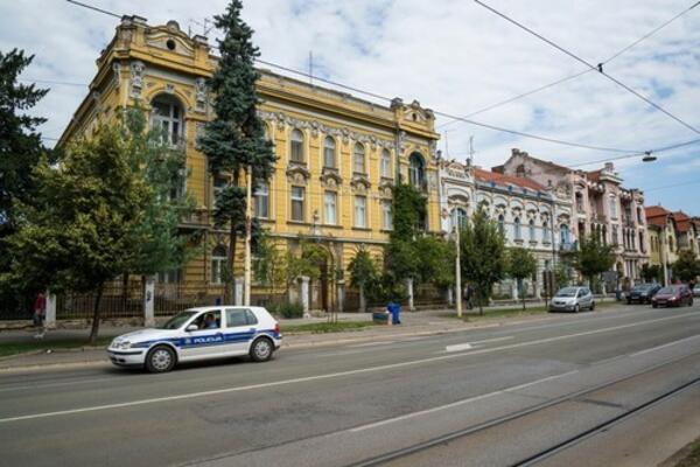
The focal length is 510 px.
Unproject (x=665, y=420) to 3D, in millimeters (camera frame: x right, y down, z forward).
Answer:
(4300, 2552, 6949)

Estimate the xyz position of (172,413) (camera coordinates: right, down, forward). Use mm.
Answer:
(-2647, 2681, 7586)

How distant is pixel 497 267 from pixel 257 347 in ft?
67.7

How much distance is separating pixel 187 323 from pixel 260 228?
44.7ft

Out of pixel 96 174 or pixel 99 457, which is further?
pixel 96 174

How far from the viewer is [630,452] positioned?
5.67 m

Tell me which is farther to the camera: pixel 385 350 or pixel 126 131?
pixel 126 131

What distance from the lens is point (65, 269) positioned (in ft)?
53.1

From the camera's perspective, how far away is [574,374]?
34.1 feet

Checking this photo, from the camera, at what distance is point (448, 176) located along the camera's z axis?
4197 centimetres

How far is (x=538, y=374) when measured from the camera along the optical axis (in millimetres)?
10453

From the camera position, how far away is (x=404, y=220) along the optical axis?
36.2 metres

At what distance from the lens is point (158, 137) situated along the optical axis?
23.4 metres

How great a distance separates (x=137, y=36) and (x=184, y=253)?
1198cm

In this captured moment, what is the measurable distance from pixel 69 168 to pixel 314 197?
706 inches

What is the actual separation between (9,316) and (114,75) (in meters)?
12.9

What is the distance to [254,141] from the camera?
26109mm

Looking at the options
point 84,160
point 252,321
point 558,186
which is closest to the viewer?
point 252,321

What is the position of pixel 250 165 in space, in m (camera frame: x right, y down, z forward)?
(-4.40, -3.01, 22.48)

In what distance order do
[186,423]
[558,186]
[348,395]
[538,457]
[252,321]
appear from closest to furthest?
[538,457], [186,423], [348,395], [252,321], [558,186]

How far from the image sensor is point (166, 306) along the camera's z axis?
2439 centimetres

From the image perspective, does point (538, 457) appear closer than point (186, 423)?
Yes

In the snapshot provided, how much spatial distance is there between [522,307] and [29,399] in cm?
3593
